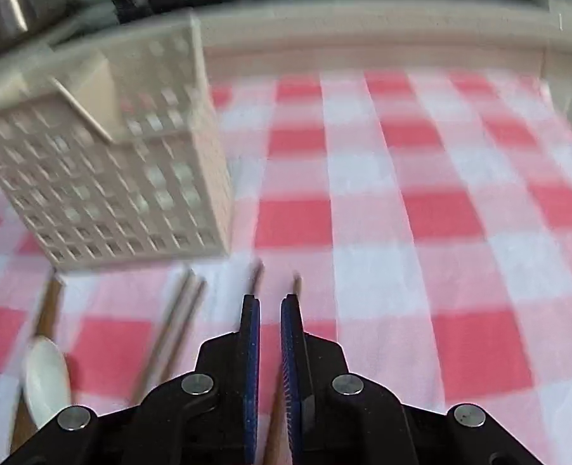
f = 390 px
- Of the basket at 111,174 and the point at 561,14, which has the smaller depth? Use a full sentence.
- Depth-wise, of the basket at 111,174 and the point at 561,14, the nearer is the basket at 111,174.
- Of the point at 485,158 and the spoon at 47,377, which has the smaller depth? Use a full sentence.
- Depth-wise, of the point at 485,158 and the spoon at 47,377, the nearer is the spoon at 47,377.
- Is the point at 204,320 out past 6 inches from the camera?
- Yep
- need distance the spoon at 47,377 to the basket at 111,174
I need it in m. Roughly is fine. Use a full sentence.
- The spoon at 47,377 and the basket at 111,174 are 0.13 meters apart.
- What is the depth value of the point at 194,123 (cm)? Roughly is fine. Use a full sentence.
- From the viewpoint of this photo, the point at 194,123 is 20 centimeters away.
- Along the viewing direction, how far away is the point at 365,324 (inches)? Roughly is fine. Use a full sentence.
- The range from the camera to the point at 365,324 is 9 inches.
